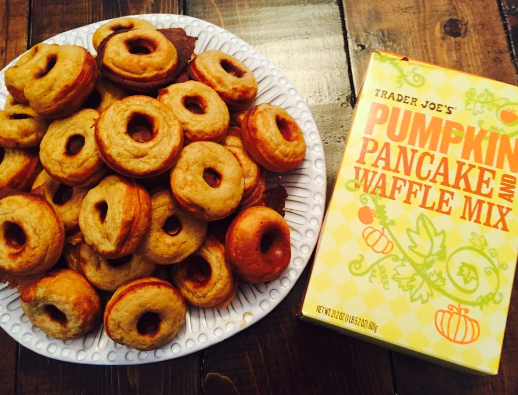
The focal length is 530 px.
(1) So how far away from us is the golden brown donut located at [138, 136] in this picture? Reply in plain English.
Solution: In this image, the depth of the golden brown donut located at [138, 136] is roughly 36.5cm.
(2) Please identify which of the surface at [294, 7] and the surface at [211, 190] is nearest the camera. Reply in plain English.
Solution: Of the surface at [294, 7] and the surface at [211, 190], the one in front from the camera's view is the surface at [211, 190].
(3) How far back from the lens is the surface at [409, 142]? Reply in plain English.
Solution: From the viewpoint of this photo, the surface at [409, 142] is 37.2cm away.
(4) How far is the surface at [409, 142] located from the golden brown donut located at [138, 136]? Reply in plain English.
Solution: The distance of the surface at [409, 142] from the golden brown donut located at [138, 136] is about 18.9cm.
(5) How far is the surface at [385, 152] from me, looking through this camera? Reply in plain English.
Solution: The camera sees the surface at [385, 152] at a depth of 37.3cm.
(6) how far the surface at [294, 7] from the surface at [385, 152]
Reply in plain English.
Solution: The surface at [294, 7] and the surface at [385, 152] sit about 18.8cm from each other.
